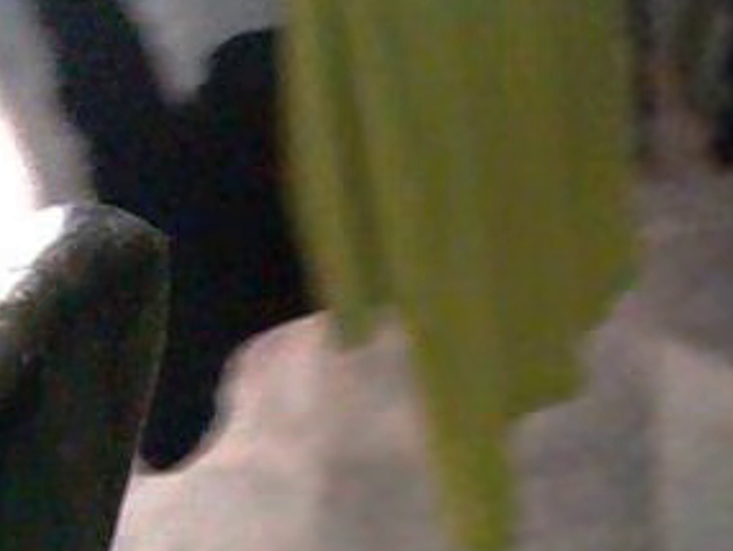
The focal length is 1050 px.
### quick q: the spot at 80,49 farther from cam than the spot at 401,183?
no

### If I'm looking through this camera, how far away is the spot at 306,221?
45.2 centimetres

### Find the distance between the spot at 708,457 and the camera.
95.6 centimetres

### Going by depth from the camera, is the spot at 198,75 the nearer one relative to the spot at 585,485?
yes

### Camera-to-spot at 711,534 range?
91.2 centimetres

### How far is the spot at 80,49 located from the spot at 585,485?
70.8 centimetres

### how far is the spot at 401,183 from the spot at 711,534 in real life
60.7 centimetres

